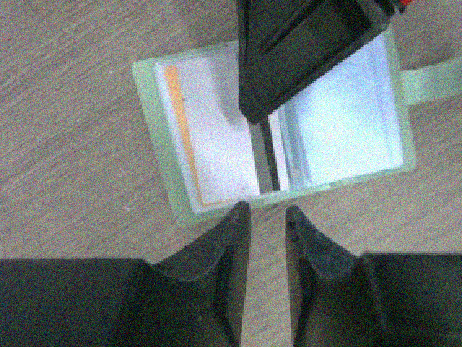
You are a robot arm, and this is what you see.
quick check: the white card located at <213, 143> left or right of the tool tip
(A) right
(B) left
B

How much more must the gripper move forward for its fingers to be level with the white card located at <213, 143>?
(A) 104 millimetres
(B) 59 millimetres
B

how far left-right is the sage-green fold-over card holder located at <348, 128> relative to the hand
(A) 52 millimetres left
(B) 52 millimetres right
B

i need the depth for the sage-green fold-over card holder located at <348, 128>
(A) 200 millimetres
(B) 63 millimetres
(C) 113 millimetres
A

